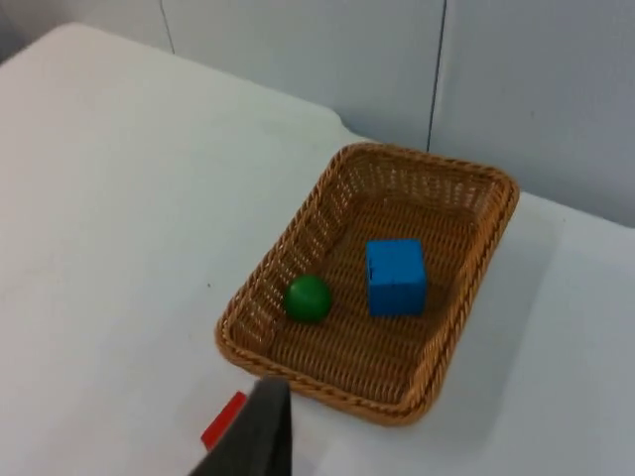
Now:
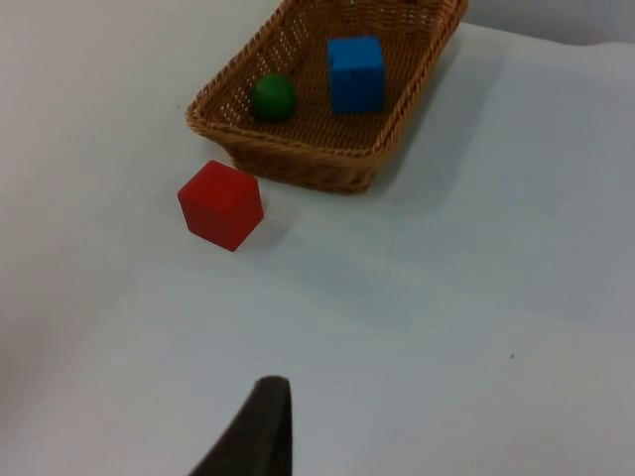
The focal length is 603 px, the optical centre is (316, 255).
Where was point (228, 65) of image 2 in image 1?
[262, 264]
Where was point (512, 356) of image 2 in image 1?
out of view
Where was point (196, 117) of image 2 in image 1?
[225, 339]
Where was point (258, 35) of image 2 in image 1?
[294, 222]
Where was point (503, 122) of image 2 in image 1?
[553, 332]
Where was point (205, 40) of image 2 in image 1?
[240, 195]
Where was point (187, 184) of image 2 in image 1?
[211, 426]
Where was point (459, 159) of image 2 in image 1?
[504, 380]
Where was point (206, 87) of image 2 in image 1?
[238, 294]
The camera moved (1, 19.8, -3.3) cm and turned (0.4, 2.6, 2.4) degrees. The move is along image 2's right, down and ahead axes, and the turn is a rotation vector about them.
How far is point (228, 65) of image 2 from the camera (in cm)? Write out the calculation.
Match in image 1: (262, 264)
Lens distortion: small
Corrected for the turn = (262, 264) rotated by (-0.4, -2.6, -2.4) degrees = (235, 271)
Shift in y = 271 - 65 = 206 px
Pixels from centre = 271 - 255 = 16 px
Depth = (focal length * move down - pixels from centre * move ahead) / shift = (603 * 19.8 - 16 * (-3.3)) / 206 = (11939.4 - (-52.8)) / 206 = 11992.2 / 206 = 58.2 cm
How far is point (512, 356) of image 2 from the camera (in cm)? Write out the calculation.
Match in image 1: out of view, so can't triangulate
Estimated depth: about 43.5 cm
